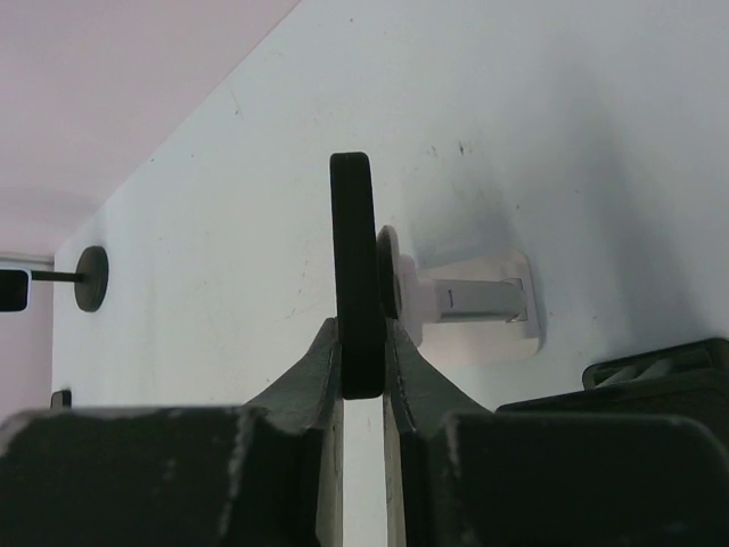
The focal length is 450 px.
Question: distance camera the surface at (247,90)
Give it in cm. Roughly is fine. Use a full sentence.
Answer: The surface at (247,90) has a depth from the camera of 49cm.

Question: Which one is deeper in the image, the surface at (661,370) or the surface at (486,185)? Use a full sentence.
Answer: Of the pair the surface at (486,185) and the surface at (661,370), the one farther out is the surface at (486,185).

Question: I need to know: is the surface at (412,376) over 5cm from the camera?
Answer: Yes.

